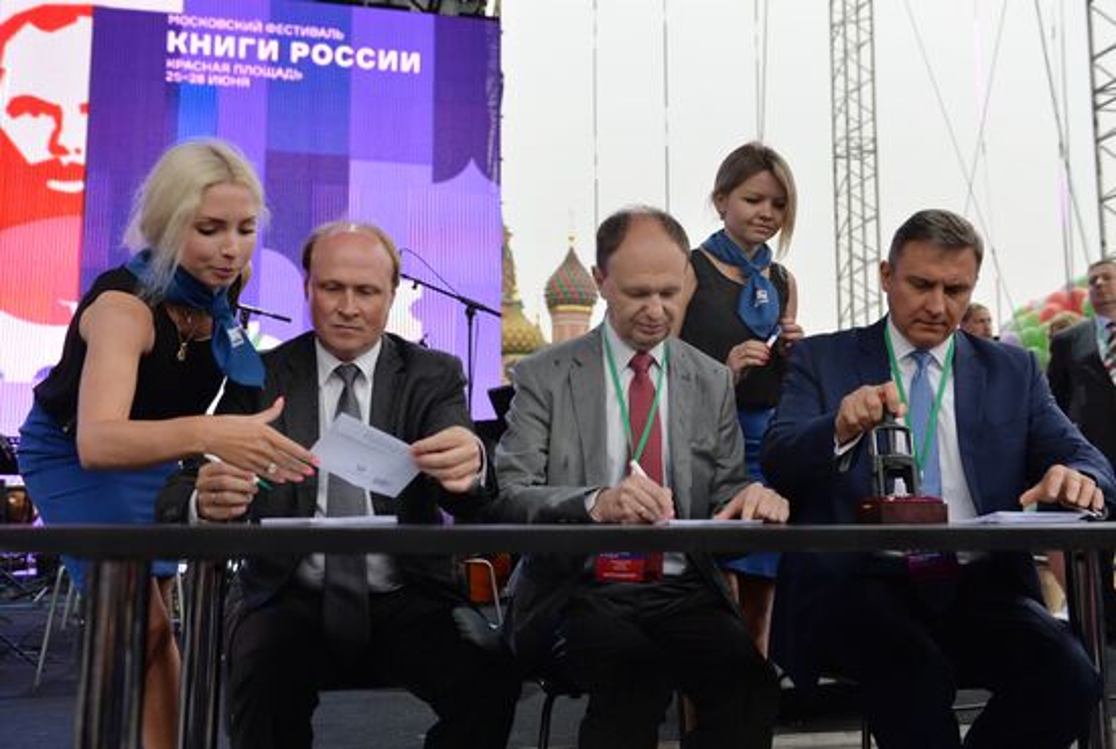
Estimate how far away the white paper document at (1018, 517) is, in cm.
157.0
